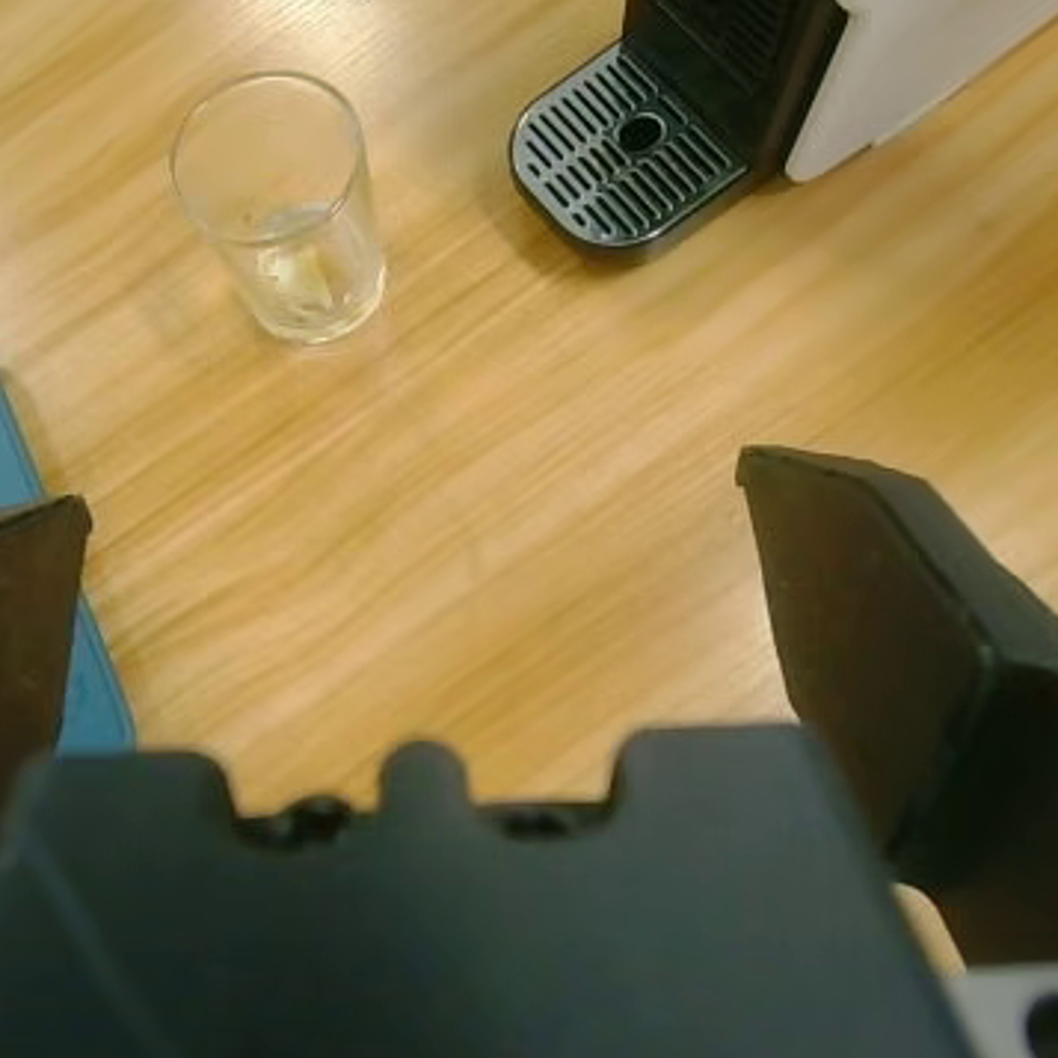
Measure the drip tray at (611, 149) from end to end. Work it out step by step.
Actual size ≈ 8.2 cm
Edge pixels: (548, 92), (680, 224)
Size in pixels = √((680 − 548)² + (224 − 92)²) = 187 px
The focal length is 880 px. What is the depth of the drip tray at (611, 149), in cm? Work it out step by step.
Depth = focal length × actual size / size in pixels = 880 × 8.2 / 187 = 38.6 cm
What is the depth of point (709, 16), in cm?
32.2
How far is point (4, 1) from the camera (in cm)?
45.2
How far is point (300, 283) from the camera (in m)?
0.347
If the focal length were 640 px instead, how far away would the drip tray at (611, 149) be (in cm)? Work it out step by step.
Depth = focal length × actual size / size in pixels = 640 × 8.2 / 187 = 28.1 cm
